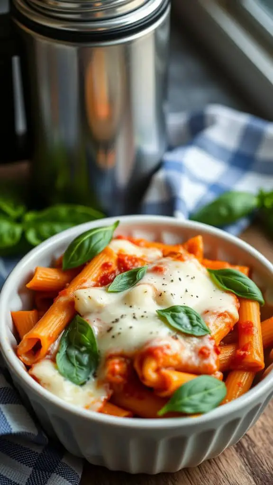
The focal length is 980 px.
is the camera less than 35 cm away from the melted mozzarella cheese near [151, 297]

no

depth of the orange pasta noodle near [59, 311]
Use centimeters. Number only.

46.8

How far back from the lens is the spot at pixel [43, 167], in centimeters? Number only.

60.1

